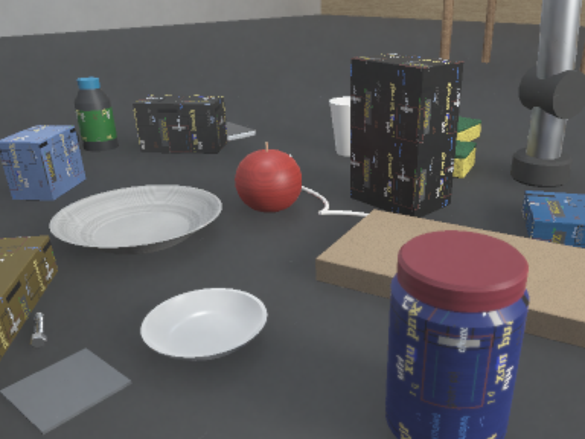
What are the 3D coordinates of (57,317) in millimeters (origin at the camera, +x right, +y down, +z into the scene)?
(-183, 78, 448)

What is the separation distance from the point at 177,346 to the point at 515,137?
73.2cm

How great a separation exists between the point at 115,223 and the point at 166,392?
29.4cm

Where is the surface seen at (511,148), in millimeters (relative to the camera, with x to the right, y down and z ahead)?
(356, -116, 847)

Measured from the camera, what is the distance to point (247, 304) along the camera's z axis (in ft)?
1.403

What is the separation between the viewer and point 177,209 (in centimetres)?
63.1

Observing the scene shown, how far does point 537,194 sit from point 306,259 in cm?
27.8

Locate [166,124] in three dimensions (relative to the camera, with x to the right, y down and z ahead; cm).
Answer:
(-18.6, -14.2, 85.0)

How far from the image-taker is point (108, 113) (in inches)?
34.58

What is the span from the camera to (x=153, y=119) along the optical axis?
2.788 feet

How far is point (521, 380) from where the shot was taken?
34.3 centimetres

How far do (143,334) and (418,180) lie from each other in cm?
32.9

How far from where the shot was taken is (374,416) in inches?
12.72

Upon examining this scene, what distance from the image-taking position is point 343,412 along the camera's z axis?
1.078ft

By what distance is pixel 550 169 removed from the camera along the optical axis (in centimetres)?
66.4

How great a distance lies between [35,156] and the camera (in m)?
0.669
